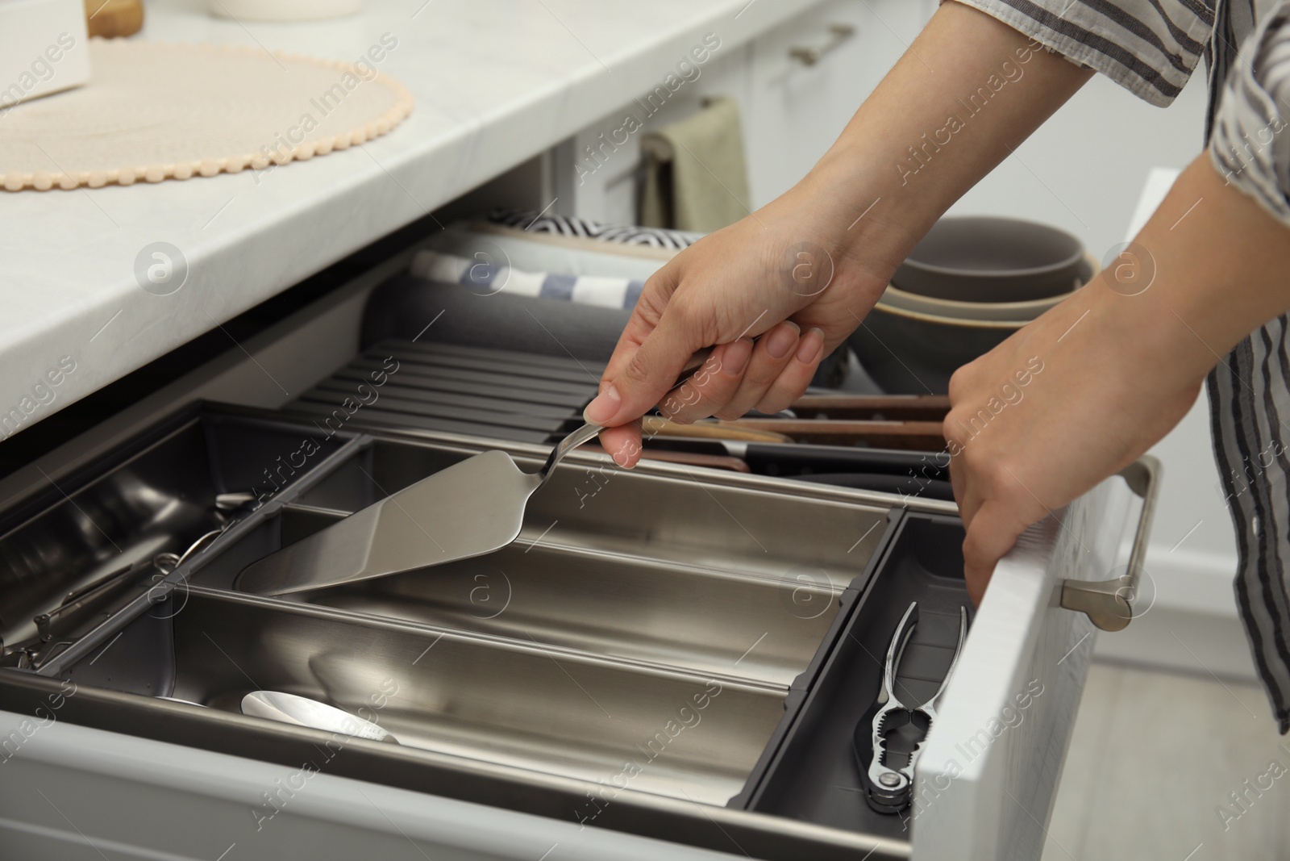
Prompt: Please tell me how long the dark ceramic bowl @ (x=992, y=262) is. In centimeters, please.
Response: 12.4 centimeters

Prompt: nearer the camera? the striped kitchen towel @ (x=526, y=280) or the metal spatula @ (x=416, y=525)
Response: the metal spatula

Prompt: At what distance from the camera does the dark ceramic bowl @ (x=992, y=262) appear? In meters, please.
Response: 1.199 meters

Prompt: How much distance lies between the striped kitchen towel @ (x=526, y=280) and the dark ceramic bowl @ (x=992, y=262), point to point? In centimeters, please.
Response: 32.2 centimeters

